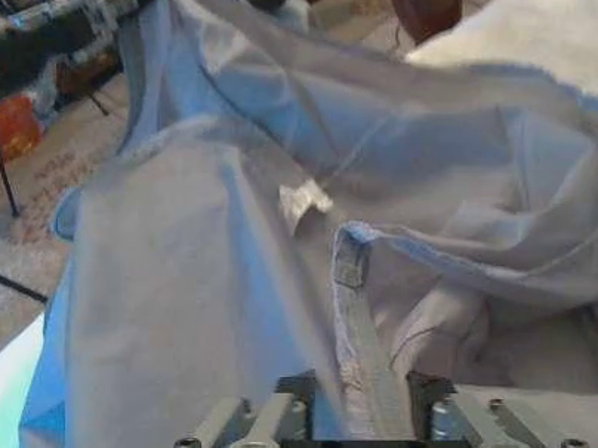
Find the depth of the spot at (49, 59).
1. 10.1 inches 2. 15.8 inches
2.

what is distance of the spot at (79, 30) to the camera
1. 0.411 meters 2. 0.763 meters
1.

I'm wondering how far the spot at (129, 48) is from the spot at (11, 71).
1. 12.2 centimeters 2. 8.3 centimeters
2.

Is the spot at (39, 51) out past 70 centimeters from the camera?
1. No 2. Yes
1.

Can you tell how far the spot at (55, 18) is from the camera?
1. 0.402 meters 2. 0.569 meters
1.

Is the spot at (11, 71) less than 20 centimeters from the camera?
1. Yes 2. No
2.

